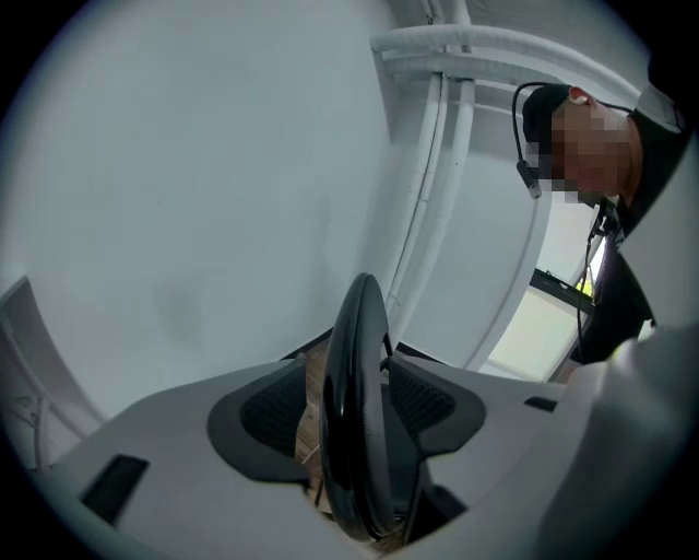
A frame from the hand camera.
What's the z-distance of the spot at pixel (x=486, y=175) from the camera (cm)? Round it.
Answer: 75cm or so.
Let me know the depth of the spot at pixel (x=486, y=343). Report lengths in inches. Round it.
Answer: I'd estimate 35in.
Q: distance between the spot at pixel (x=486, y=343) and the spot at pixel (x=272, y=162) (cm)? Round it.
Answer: Around 152cm, point to point.
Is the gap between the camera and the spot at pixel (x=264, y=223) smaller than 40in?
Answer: yes
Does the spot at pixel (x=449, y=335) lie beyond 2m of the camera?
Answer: no
